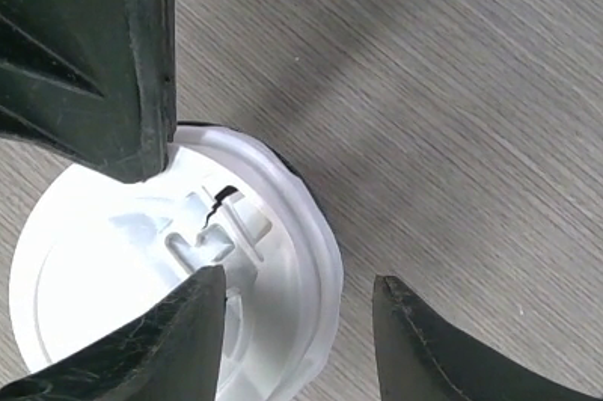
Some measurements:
Where does the white lid near 95,311 sit laterally compared with the fingertips?
(A) 5 cm right
(B) 5 cm left
Answer: B
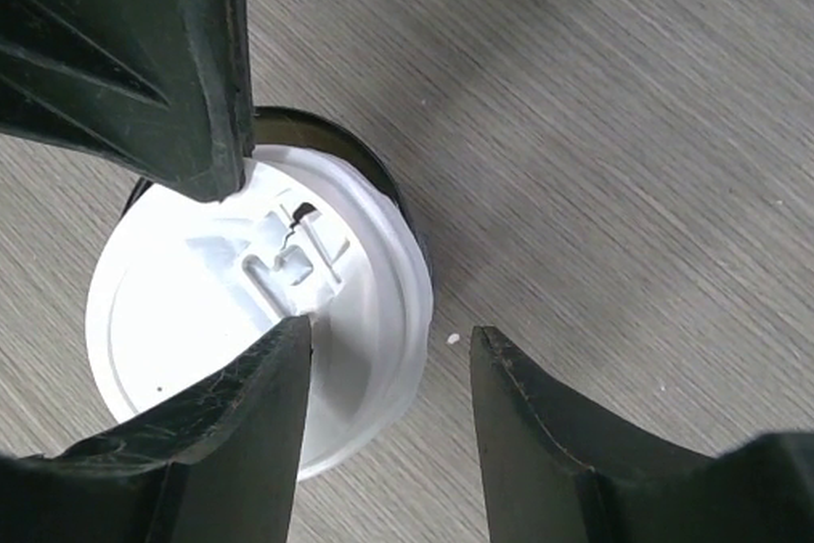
Where does the white lid near 196,309 sit laterally compared with the fingertips?
(A) 5 cm right
(B) 5 cm left
Answer: B
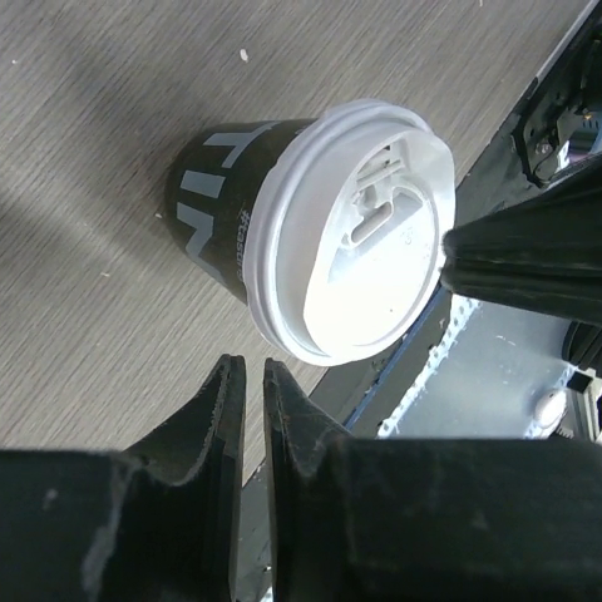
Where does the white lid near 350,231 sit laterally compared with the fingertips?
(A) 3 cm right
(B) 3 cm left
Answer: A
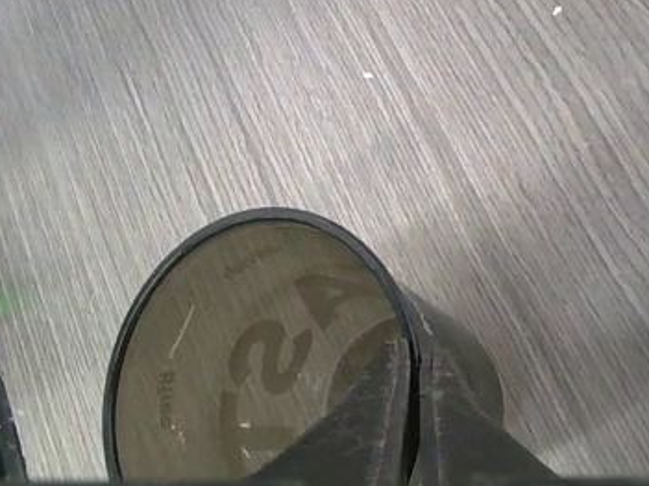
Where does the cup near 248,350 sit laterally compared with the fingertips?
(A) 5 cm right
(B) 5 cm left
Answer: B
